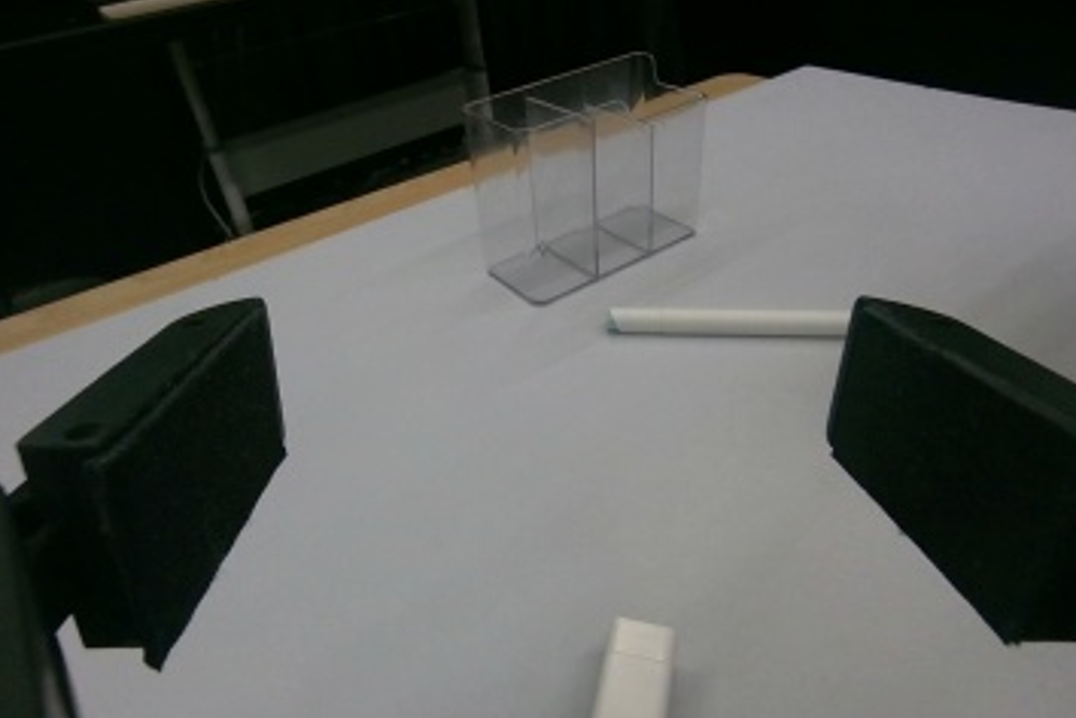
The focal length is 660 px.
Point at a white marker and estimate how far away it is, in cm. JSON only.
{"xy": [633, 692], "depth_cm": 18.0}
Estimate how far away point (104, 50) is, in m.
0.965
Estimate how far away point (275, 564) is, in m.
0.254
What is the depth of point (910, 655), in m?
0.199
